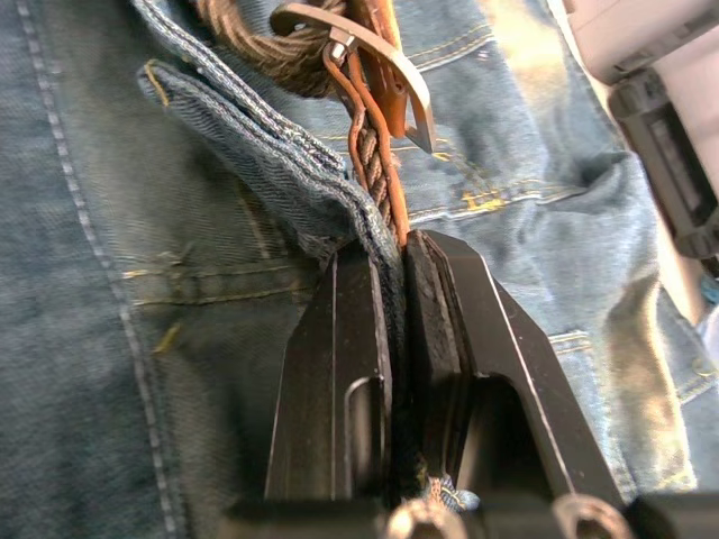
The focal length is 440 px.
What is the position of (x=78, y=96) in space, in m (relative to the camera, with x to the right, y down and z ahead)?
(-0.079, -0.048, 0.124)

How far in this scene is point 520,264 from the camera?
19.3 centimetres

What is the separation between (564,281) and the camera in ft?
0.72

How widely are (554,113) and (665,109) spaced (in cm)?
21.9

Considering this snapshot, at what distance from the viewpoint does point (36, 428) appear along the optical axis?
9.3cm

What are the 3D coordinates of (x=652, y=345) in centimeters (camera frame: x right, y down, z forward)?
(15.2, 4.1, 22.6)

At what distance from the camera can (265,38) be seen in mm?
112

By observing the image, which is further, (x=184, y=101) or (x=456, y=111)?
(x=456, y=111)

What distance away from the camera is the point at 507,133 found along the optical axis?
209mm

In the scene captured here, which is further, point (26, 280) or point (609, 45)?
point (609, 45)

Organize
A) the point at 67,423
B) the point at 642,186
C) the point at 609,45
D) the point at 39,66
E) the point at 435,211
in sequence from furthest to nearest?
the point at 609,45 > the point at 642,186 > the point at 435,211 > the point at 39,66 > the point at 67,423

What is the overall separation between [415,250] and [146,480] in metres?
0.08

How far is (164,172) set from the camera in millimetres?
126

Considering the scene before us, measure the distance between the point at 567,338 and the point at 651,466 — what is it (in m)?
0.07

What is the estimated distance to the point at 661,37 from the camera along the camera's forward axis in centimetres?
43.4

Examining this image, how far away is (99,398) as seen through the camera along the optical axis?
9.8cm

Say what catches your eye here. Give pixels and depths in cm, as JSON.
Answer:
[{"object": "buckle", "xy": [361, 46], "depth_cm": 10.1}]

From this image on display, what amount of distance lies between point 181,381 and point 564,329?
0.575ft
